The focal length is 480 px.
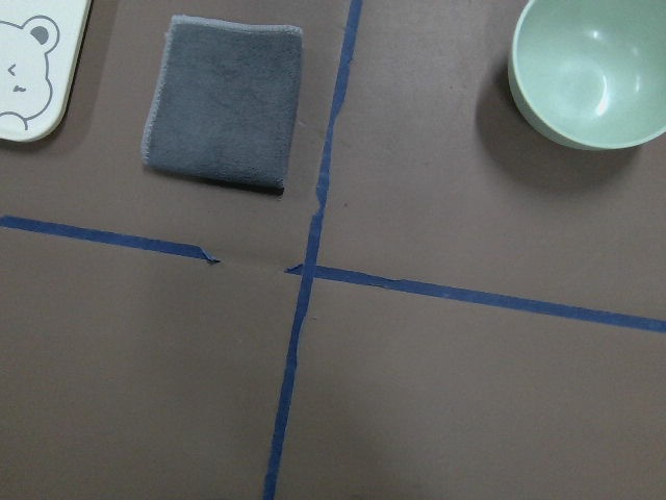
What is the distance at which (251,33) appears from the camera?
0.390 metres

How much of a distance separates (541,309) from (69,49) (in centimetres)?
44.4

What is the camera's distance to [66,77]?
1.298ft

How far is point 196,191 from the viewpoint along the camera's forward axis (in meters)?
0.395

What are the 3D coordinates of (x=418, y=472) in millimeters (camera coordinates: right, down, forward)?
(67, 177, 381)

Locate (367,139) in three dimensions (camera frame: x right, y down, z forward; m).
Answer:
(0.028, -0.090, 0.396)

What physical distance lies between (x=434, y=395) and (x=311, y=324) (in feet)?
0.371

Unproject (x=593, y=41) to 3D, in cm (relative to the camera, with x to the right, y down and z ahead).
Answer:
(20.9, -16.7, 38.7)

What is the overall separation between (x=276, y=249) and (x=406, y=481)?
21.1 centimetres

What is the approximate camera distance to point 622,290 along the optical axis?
1.267 feet

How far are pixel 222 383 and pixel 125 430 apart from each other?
0.283 feet

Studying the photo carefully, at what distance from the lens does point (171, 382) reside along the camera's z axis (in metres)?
0.387

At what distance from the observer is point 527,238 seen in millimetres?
390

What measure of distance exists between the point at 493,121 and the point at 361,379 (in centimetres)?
23.6

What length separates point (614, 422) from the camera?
1.250 feet

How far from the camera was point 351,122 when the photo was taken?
1.303 feet

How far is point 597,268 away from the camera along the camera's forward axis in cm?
38.8

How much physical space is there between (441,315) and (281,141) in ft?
0.619
